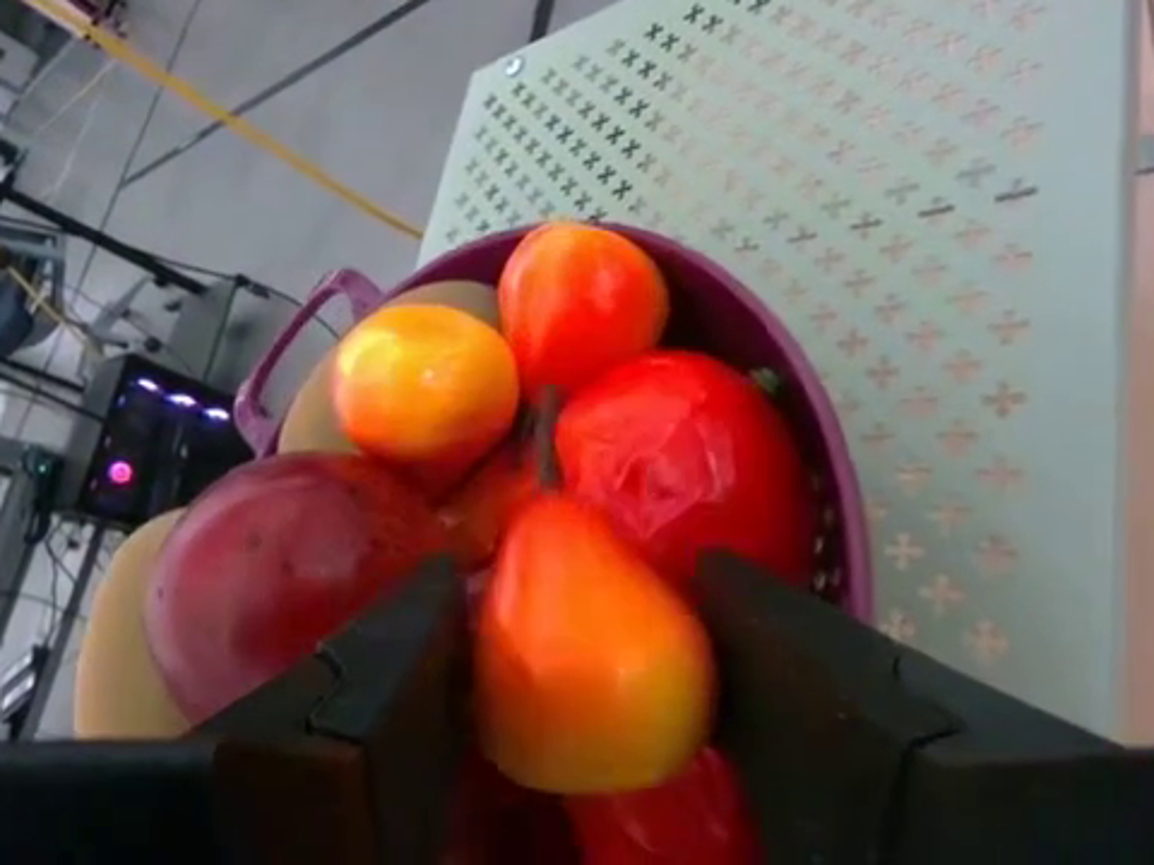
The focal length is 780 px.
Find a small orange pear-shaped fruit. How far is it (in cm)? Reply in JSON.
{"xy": [597, 676], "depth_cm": 8.5}
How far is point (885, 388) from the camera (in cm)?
16.8
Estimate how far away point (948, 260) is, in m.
0.169
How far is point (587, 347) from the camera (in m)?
0.136
